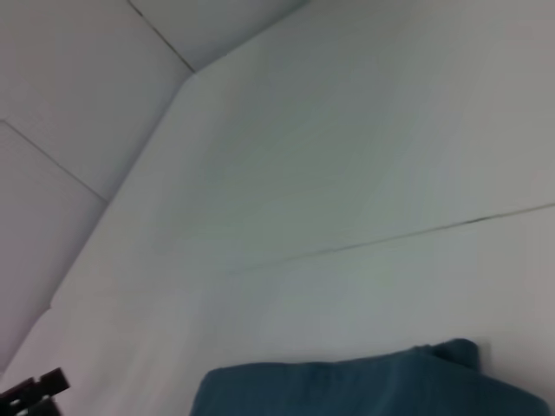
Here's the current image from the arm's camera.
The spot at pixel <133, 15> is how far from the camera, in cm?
~108.2 cm
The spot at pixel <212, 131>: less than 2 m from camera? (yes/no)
yes
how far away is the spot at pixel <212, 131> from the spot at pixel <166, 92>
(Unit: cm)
~32.5 cm
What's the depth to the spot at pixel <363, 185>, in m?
~0.493 m
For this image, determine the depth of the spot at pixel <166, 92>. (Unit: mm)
~1128 mm
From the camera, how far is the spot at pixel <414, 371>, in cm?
~30.4 cm
